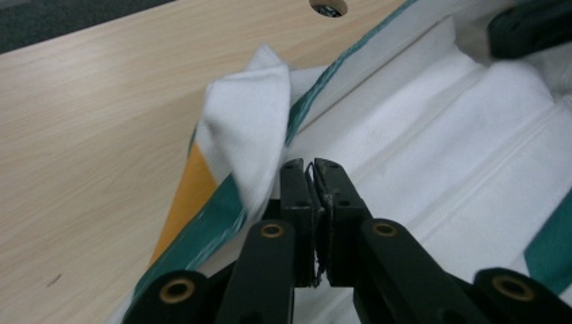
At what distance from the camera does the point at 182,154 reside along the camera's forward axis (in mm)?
243

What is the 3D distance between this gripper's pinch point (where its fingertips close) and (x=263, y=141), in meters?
0.03

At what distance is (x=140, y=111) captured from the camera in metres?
0.26

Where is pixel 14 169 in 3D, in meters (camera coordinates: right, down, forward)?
(-0.202, 0.005, 0.216)

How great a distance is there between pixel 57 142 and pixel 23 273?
99 mm

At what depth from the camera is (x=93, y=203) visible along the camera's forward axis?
214 mm

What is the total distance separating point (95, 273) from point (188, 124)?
0.430ft

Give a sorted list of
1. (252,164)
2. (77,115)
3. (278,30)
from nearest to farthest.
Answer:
(252,164) → (77,115) → (278,30)

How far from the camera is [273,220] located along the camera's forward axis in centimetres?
7.5

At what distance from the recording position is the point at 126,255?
0.20 metres

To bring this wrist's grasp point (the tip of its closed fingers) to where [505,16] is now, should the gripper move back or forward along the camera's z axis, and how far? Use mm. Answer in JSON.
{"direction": "forward", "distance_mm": 48}

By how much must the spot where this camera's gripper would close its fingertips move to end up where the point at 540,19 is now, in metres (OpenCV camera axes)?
(0.123, -0.082, 0.039)

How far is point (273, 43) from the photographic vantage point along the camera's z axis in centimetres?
32.2

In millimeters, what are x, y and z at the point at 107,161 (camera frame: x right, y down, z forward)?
(-142, -1, 231)

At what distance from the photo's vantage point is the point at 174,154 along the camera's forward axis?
0.24 metres

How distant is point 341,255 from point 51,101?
28.3 centimetres

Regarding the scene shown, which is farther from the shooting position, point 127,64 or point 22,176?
point 127,64

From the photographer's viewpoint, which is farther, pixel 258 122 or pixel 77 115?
pixel 77 115

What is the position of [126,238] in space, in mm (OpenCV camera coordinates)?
(-114, 54, 207)

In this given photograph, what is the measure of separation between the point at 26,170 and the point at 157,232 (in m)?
0.11

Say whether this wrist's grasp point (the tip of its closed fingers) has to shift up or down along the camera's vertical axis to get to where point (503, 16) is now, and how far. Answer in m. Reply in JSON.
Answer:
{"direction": "up", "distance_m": 0.089}

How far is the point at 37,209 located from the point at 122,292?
0.287 ft

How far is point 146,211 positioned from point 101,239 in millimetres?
34

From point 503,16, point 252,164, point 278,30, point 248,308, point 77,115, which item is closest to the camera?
point 248,308

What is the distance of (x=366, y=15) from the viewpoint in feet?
1.22

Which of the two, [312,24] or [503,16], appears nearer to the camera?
[503,16]

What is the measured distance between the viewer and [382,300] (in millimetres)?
61
